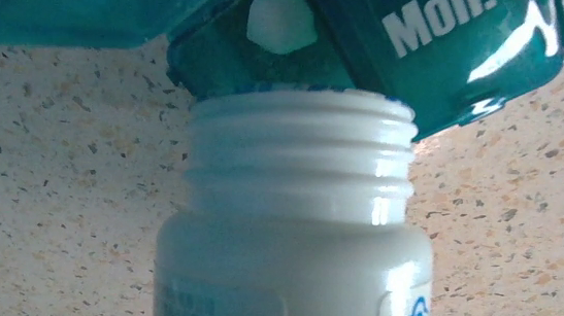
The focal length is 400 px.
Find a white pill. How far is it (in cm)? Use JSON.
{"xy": [282, 20], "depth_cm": 6.5}
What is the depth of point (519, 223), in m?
0.113
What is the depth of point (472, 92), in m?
0.070
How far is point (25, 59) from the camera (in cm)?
9.6
